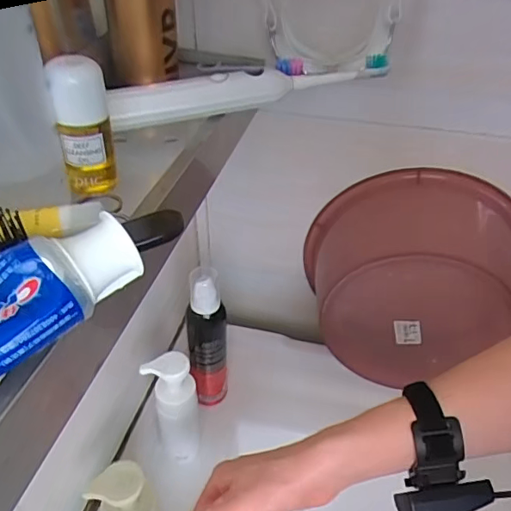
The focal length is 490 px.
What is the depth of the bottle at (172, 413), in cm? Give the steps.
Edge pixels: (160, 355), (193, 458)
Physical size ≈ 13.0 cm
Size in pixels = √((193 - 160)² + (458 - 355)²) = 108 px
Distance = focal length · physical size / size in pixels = 490 · 13.0 / 108 = 59.0 cm
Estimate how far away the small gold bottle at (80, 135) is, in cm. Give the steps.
Edge pixels: (69, 54), (99, 195)
Physical size ≈ 8.1 cm
Size in pixels = √((99 - 69)² + (195 - 54)²) = 144 px
Distance = focal length · physical size / size in pixels = 490 · 8.1 / 144 = 27.6 cm
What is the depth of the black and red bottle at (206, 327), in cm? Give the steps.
Edge pixels: (205, 266), (207, 406)
Physical size ≈ 18.2 cm
Size in pixels = √((207 - 205)² + (406 - 266)²) = 140 px
Distance = focal length · physical size / size in pixels = 490 · 18.2 / 140 = 63.7 cm
